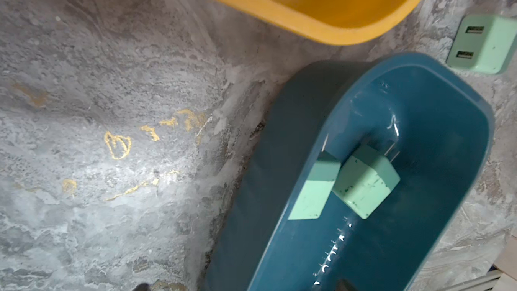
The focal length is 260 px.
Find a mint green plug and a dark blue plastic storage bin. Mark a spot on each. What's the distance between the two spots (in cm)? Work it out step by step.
Mint green plug: at (368, 179), depth ≈ 19.7 cm
Dark blue plastic storage bin: at (399, 100), depth ≈ 19.7 cm
Offset across the image ≈ 6.1 cm
Depth offset = 19.7 - 19.7 = 0.0 cm
Total distance = √(offset across the image² + depth offset²) = √(6.1² + 0.0²) = 6.1 cm
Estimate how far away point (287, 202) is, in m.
0.12
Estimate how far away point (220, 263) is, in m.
0.18
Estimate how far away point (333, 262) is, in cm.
26.1
